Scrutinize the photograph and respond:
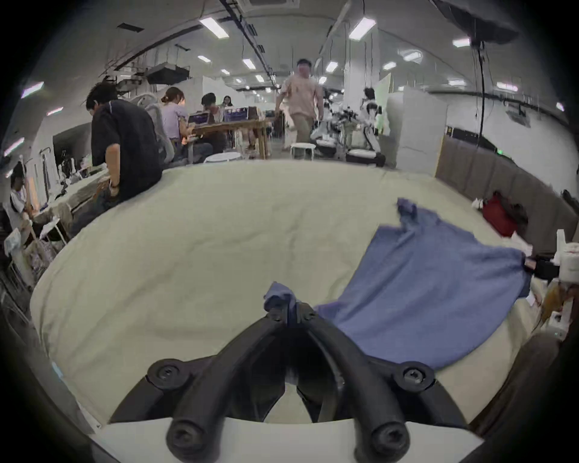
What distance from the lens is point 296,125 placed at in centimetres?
221.4

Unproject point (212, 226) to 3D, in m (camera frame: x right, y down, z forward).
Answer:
(-0.174, -0.012, 0.361)

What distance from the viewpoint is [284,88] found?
1933 mm

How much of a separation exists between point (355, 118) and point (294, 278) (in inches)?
116.55

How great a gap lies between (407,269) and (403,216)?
0.730 feet

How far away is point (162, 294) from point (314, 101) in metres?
2.821

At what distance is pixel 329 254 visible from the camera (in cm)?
29.4

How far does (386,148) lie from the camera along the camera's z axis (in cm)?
296.3

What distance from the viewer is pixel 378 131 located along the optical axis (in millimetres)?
2529

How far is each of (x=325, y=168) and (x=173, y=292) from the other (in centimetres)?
79.7

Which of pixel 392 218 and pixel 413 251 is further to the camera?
pixel 392 218

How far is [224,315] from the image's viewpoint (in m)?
0.194

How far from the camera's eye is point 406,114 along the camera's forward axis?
2.071 metres

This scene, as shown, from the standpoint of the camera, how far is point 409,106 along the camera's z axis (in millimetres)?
1966

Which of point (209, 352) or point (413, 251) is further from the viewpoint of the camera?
point (413, 251)

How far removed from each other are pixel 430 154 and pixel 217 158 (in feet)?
11.653

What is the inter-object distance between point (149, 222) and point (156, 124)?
1.201m

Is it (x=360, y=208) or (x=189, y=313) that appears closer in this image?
(x=189, y=313)

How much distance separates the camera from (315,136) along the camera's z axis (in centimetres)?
334.7

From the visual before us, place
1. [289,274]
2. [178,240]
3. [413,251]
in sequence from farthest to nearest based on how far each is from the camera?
[178,240] > [413,251] > [289,274]

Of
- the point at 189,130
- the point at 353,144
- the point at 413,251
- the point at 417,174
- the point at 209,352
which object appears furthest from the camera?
the point at 353,144

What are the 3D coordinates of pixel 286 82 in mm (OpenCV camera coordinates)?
(-59, -2172, 1873)

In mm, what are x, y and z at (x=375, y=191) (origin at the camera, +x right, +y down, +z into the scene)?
(317, -151, 575)
